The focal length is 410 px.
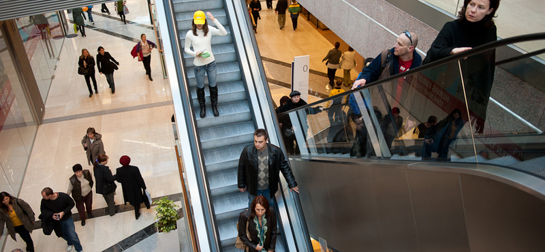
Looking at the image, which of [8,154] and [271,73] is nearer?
[8,154]

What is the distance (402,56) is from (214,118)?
3396mm

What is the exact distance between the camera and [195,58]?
6.36 meters

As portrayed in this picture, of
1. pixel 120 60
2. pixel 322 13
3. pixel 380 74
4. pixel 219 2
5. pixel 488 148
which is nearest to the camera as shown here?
pixel 488 148

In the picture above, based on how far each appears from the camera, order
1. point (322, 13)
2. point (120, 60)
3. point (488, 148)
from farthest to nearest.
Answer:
1. point (120, 60)
2. point (322, 13)
3. point (488, 148)

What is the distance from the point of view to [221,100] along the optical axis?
7.06 meters

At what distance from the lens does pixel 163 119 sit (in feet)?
38.9

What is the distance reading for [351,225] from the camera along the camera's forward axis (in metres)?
5.42

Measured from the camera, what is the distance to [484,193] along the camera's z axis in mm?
2875

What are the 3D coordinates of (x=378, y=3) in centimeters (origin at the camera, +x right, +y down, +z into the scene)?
(219, -253, 857)

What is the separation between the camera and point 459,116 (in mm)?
3105

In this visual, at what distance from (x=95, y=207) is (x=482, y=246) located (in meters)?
7.92

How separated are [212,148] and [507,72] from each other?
187 inches

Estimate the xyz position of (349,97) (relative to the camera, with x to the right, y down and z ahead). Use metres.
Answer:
(0.85, -0.31, 4.61)

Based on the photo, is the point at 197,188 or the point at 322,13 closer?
the point at 197,188

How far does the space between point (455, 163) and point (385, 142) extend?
1067 millimetres

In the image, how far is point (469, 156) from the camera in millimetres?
3074

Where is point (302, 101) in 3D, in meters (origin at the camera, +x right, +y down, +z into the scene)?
(0.52, -0.43, 7.30)

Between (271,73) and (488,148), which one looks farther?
(271,73)

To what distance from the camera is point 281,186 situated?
5.79m

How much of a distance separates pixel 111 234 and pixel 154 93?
6.11 meters

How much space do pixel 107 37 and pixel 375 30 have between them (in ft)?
41.9

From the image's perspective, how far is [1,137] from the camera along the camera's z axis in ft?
29.6
